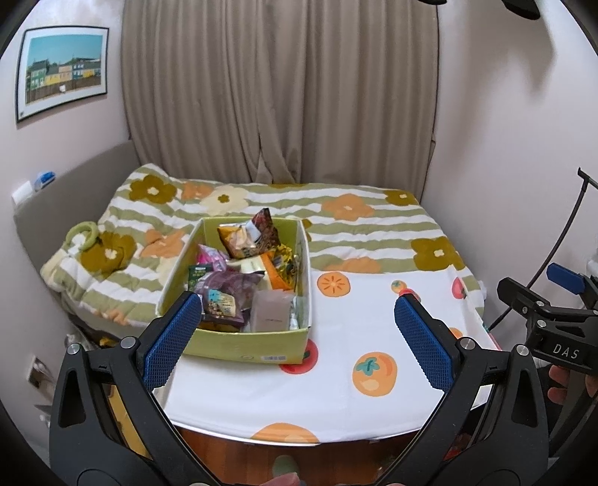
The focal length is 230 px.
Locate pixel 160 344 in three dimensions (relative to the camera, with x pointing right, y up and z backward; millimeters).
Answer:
(-52, -43, -67)

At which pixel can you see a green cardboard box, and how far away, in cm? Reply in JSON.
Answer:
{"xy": [246, 345], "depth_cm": 30.5}

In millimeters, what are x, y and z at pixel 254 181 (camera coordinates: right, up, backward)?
(-305, 333, -1522)

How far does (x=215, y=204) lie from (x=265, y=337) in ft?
3.261

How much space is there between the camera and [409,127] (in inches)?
50.35

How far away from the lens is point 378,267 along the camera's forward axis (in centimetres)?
83.5

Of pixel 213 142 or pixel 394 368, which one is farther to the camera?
pixel 213 142

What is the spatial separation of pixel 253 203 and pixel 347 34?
117.1 cm

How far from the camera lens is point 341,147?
4.580ft

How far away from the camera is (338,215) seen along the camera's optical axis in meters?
1.149

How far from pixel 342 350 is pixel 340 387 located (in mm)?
78

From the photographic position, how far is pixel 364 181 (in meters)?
1.571

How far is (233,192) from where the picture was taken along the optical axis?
1.249m

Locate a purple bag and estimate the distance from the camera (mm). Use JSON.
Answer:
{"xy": [228, 283], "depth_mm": 325}

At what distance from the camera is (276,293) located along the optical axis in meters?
0.384

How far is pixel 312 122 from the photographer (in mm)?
1341

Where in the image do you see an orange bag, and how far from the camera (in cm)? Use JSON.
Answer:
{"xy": [239, 239], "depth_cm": 41.5}

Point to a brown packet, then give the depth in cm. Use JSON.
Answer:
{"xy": [266, 226], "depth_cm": 43.2}

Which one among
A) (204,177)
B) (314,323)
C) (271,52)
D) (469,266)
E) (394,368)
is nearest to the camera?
(394,368)

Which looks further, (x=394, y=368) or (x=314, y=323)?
(x=314, y=323)

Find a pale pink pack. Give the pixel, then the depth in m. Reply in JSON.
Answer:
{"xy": [269, 316], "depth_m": 0.357}

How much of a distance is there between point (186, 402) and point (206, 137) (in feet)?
4.949

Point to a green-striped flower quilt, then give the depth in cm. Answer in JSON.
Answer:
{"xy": [336, 213], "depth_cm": 116.3}
